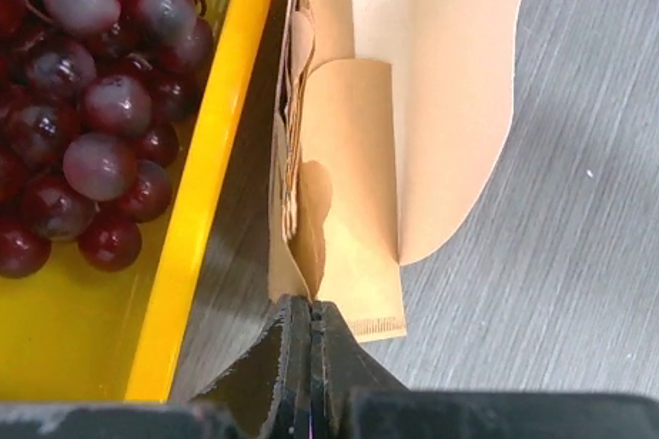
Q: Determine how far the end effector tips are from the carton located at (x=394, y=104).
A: Roughly 120 mm
